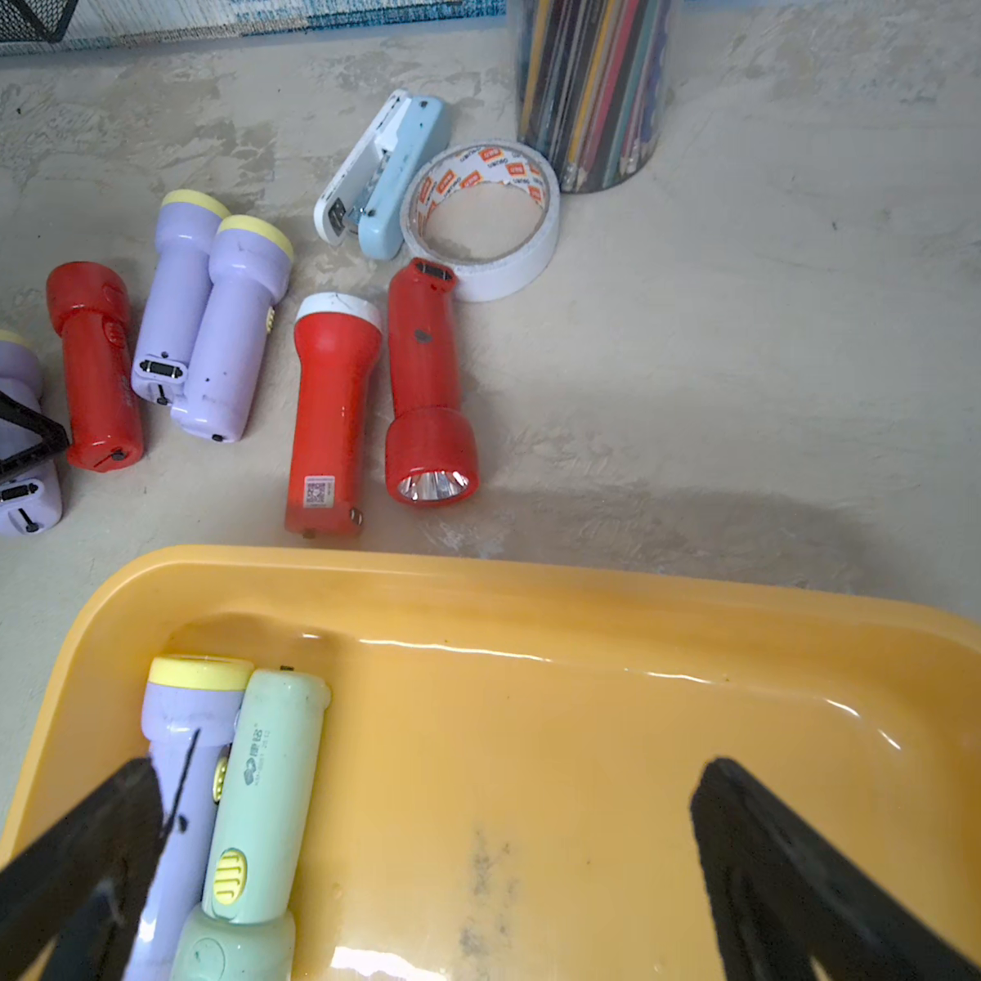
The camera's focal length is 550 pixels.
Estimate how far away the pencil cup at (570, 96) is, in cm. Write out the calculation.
Physical size ≈ 7.7 cm
Endpoints: (517, 96), (661, 96)
Apparent size = 661 - 517 = 144 px
Distance = focal length * physical size / apparent size = 550 * 7.7 / 144 = 29.4 cm
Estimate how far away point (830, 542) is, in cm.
24.7
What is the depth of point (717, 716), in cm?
23.3
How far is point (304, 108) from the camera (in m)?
0.408
